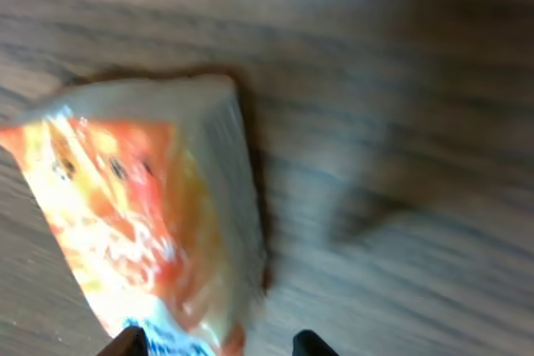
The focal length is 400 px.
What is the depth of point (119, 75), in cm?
9.6
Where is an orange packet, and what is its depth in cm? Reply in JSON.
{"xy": [127, 150], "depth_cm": 7.7}
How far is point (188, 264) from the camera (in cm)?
8.7
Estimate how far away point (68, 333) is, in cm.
20.1
